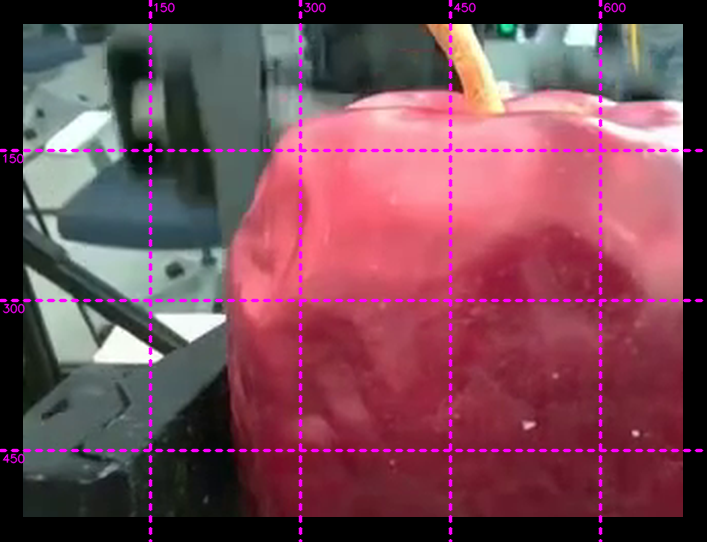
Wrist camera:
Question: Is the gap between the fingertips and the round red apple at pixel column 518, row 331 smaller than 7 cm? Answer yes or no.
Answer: yes

